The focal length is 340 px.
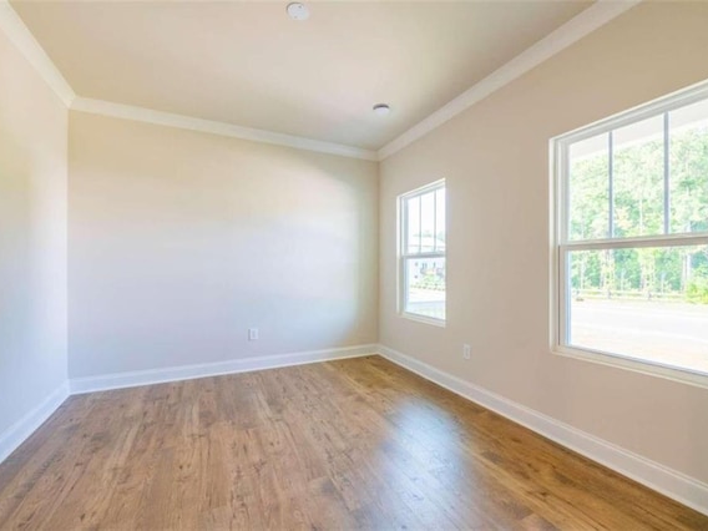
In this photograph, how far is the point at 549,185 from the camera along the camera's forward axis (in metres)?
2.33

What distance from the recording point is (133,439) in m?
2.29

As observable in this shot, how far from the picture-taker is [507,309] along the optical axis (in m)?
2.63

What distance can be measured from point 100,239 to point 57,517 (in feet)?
7.77

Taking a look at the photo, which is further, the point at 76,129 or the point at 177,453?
the point at 76,129

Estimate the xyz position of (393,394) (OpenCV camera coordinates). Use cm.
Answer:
(36, 117, 307)

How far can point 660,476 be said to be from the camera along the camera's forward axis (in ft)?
5.71

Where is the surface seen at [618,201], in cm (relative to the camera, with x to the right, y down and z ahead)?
(158, -38, 201)

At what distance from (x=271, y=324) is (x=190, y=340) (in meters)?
0.85

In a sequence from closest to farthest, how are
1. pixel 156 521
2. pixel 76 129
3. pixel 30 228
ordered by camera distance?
1. pixel 156 521
2. pixel 30 228
3. pixel 76 129

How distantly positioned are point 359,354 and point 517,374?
87.0 inches

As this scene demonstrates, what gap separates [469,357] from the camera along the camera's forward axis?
2.99 m

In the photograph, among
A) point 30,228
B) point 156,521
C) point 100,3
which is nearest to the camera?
point 156,521

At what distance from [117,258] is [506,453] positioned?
3635mm

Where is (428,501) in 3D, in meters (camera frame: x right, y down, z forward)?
(0.37, 1.18, 1.68)

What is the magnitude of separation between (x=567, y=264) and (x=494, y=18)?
1641mm

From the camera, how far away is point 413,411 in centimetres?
270

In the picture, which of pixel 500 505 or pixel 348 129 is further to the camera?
pixel 348 129

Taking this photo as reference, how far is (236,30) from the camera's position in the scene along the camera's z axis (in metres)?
2.19

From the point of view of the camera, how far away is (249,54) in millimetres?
2426

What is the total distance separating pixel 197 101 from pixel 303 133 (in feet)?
3.80

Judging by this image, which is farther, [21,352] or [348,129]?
[348,129]

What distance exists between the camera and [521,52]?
2.41 meters
